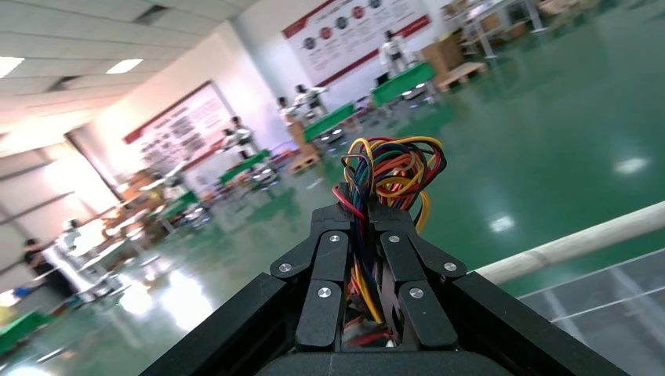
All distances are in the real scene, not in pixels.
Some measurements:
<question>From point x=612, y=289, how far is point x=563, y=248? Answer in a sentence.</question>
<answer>A string stretched from point x=612, y=289 to point x=563, y=248 would measure 6.7 centimeters.</answer>
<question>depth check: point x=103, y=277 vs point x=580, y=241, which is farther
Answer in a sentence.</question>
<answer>Depth comparison of point x=103, y=277 and point x=580, y=241: the farther is point x=103, y=277.</answer>
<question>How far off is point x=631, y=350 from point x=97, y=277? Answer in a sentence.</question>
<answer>distance from point x=97, y=277 to point x=631, y=350 is roughly 571.4 centimeters</answer>
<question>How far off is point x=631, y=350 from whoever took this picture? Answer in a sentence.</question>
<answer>Looking through the camera, point x=631, y=350 is about 36.3 centimeters away.</answer>
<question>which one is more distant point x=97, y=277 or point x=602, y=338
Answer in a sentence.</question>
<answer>When point x=97, y=277 and point x=602, y=338 are compared by camera distance, the farther is point x=97, y=277.</answer>
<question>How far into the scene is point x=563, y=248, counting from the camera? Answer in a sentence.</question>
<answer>The camera's distance to point x=563, y=248 comes out to 42.2 centimeters.</answer>
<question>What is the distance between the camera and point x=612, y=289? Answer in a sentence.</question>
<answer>The range from the camera to point x=612, y=289 is 40.2 centimeters.</answer>
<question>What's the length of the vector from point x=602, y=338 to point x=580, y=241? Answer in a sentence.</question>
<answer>Point x=580, y=241 lies at a distance from point x=602, y=338 of about 11.0 centimeters.</answer>
